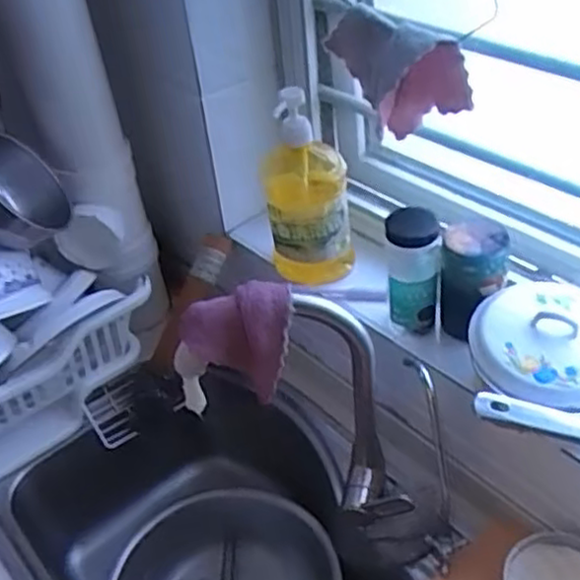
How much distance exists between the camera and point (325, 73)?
90.8cm

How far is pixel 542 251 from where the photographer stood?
83.8cm

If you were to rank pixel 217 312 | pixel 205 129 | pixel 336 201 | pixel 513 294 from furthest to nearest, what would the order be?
pixel 205 129 > pixel 336 201 > pixel 513 294 > pixel 217 312

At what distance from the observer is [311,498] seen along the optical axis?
117.8cm

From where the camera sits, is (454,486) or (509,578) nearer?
(509,578)

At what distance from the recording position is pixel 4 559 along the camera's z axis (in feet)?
3.088

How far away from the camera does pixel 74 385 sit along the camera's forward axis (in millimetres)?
1017

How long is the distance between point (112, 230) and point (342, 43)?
427 millimetres

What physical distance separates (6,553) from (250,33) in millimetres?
767

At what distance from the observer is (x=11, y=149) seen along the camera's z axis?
937 mm

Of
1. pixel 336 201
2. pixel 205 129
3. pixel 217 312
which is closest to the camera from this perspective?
pixel 217 312

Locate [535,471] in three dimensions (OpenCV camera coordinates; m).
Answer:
(0.279, 0.207, 0.819)

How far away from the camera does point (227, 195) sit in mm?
1217

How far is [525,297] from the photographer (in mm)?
750

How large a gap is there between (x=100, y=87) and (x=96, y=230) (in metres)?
0.242

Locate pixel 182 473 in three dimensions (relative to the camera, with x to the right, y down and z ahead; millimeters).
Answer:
(-170, 292, 1129)

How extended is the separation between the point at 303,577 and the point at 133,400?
0.351 m

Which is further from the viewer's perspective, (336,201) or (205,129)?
(205,129)

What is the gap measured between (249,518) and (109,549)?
0.226m

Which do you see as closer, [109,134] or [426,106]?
[426,106]

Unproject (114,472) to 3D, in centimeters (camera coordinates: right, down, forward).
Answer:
(-25.7, 26.8, 104.3)

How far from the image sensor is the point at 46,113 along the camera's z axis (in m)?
1.201

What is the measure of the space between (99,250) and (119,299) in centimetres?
13.1
